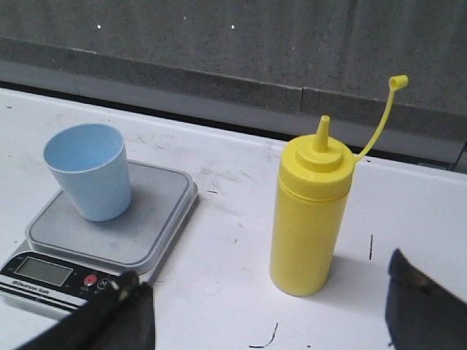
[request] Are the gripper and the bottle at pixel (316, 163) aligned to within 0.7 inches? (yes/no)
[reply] No
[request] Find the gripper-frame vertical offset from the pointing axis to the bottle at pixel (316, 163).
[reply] 0.8 inches down
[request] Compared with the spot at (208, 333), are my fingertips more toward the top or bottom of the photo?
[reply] Top
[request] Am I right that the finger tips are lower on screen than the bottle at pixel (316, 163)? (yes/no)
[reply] Yes
